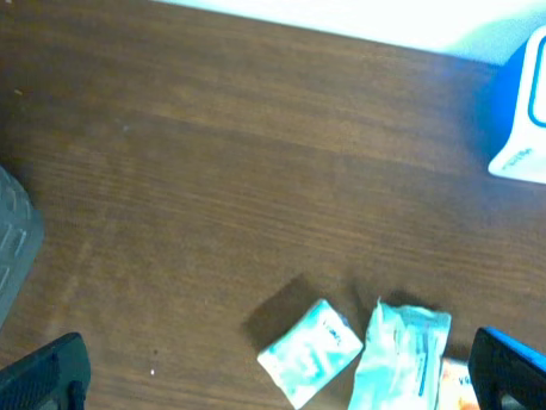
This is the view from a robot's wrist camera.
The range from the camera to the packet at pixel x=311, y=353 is 317 millimetres.
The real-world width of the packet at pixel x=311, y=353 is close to 52 millimetres.
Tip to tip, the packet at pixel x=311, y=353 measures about 77 millimetres.
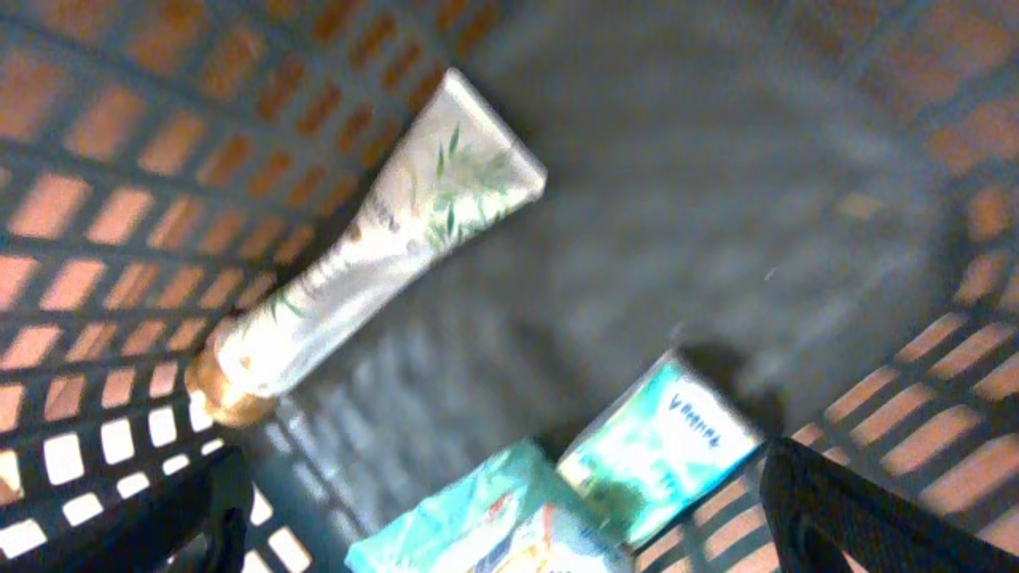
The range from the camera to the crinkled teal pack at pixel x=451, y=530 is 249 millimetres.
